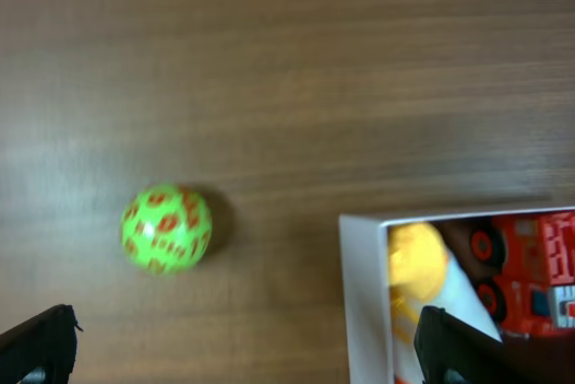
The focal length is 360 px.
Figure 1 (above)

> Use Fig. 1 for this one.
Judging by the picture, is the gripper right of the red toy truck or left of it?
left
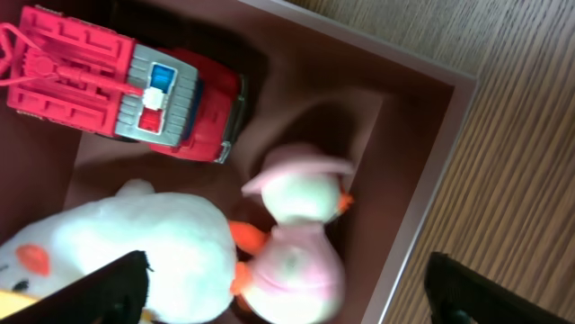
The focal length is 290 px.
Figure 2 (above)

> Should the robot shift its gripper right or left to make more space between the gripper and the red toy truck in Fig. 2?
right
